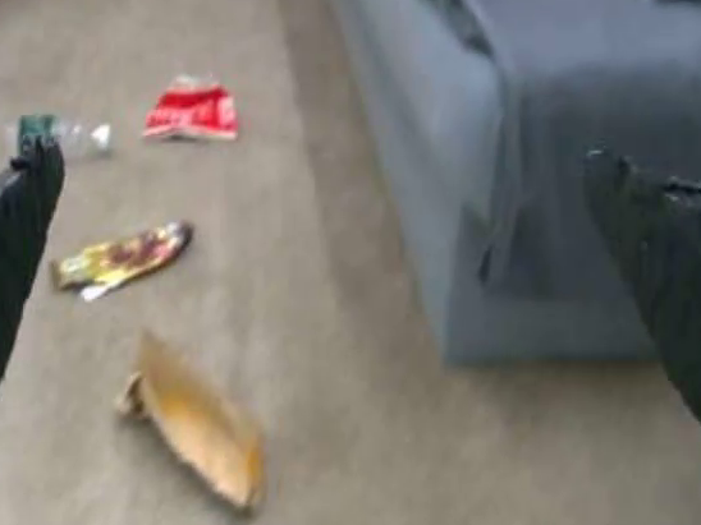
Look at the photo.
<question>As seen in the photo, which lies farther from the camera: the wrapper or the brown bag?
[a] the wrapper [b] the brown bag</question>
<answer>[a]</answer>
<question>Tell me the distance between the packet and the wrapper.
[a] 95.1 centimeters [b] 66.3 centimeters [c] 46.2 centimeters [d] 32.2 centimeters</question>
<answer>[d]</answer>
